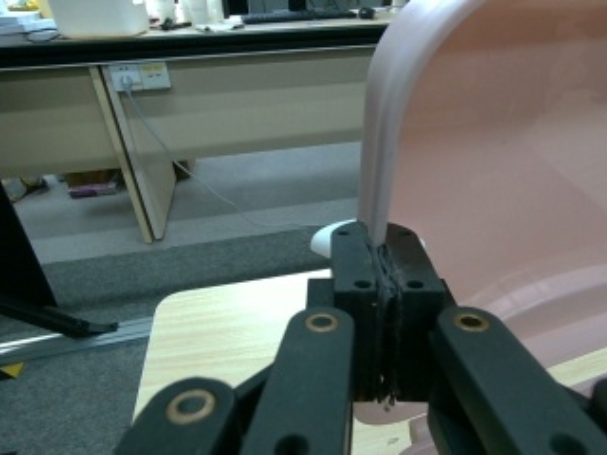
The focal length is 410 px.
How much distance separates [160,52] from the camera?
0.883m

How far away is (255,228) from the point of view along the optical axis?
1.732 metres

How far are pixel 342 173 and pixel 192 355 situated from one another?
1.814 metres

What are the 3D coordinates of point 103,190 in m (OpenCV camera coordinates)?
(-0.951, -0.177, 2.050)

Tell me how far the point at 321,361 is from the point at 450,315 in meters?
0.026

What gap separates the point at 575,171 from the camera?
18.0 cm

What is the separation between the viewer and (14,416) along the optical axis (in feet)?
3.543

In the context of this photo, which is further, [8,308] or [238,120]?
[238,120]

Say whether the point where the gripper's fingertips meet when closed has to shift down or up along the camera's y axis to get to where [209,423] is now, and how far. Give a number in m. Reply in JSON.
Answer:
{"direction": "down", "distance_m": 0.018}

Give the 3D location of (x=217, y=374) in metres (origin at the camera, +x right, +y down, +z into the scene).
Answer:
(-0.073, 0.126, 0.358)

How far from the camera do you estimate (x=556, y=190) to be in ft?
0.595

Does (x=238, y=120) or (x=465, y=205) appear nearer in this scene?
(x=465, y=205)

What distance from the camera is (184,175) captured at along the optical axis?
2.208 m

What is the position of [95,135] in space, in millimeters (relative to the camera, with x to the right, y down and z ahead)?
(-695, -310, 1444)

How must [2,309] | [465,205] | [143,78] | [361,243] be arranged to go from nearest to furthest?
[361,243] → [465,205] → [2,309] → [143,78]

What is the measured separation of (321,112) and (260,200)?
58.5 cm

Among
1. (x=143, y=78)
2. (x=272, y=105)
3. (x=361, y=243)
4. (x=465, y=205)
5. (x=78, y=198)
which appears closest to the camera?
(x=361, y=243)

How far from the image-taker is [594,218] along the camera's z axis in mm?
192

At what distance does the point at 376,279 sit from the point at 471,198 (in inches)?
4.22

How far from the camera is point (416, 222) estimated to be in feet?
0.546

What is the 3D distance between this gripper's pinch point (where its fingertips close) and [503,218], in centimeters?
9.9

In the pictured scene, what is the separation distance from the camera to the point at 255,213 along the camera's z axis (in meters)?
1.843

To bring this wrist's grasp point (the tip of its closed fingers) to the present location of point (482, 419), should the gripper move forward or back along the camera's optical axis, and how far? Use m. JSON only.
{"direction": "back", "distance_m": 0.060}

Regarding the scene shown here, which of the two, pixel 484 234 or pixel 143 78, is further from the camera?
pixel 143 78

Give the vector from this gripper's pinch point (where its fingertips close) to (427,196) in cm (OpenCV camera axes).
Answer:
(3.2, -2.0, 5.2)

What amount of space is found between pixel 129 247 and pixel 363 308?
5.718 ft

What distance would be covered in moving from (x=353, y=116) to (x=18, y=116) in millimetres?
1105
